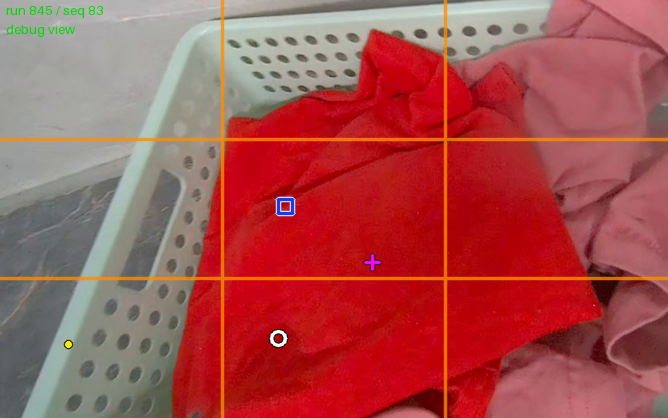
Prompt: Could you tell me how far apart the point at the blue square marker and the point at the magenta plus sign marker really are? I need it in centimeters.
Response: 7.5

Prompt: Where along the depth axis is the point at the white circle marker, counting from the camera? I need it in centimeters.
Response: 24.3

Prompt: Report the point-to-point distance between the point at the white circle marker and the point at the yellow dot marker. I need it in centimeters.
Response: 11.0

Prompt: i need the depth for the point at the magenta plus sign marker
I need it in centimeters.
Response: 23.6

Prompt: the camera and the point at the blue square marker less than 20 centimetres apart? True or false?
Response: False

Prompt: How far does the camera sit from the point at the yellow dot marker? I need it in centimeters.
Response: 27.7

